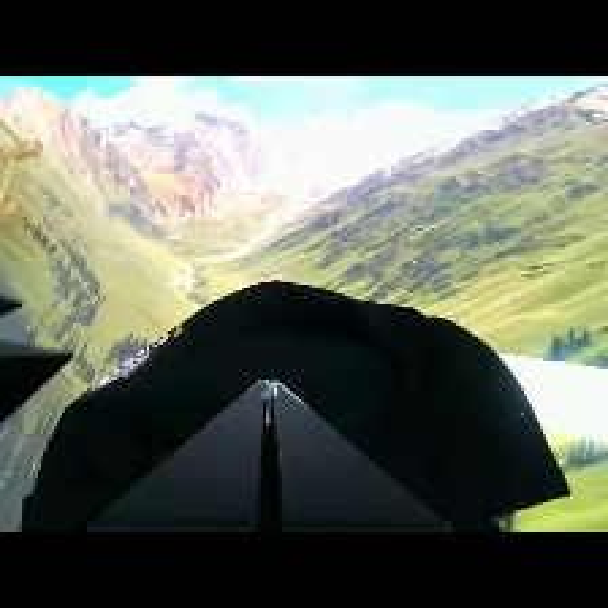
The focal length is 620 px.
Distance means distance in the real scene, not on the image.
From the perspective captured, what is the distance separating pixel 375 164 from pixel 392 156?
0.018 metres

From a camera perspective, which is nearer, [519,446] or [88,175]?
[519,446]

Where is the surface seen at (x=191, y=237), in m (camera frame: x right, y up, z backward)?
(-0.082, 0.113, -0.703)

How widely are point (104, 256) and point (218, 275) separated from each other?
16.7 cm

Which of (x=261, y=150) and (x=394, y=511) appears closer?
(x=394, y=511)

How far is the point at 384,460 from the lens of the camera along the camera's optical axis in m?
0.426

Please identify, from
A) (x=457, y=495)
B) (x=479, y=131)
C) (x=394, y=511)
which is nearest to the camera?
(x=394, y=511)

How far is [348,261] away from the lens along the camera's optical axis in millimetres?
609

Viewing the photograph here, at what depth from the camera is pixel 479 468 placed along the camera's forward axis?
0.431m

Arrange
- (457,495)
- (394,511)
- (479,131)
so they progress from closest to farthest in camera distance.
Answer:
(394,511) < (457,495) < (479,131)

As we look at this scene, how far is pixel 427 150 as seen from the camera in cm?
63.0

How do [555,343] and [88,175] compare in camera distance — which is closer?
[555,343]

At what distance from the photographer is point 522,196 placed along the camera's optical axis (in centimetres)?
56.8

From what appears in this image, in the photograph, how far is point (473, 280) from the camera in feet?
1.804

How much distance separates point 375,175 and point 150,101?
350 mm

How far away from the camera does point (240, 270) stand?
657 mm

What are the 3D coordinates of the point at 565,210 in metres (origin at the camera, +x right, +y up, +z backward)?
(0.265, 0.111, -0.547)

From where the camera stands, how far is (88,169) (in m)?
0.815

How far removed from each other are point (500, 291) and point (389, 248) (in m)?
0.113

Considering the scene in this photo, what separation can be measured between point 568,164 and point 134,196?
1.573ft

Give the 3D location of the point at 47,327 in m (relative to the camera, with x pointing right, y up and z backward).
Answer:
(-0.253, 0.012, -0.729)

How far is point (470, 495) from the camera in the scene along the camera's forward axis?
1.393ft
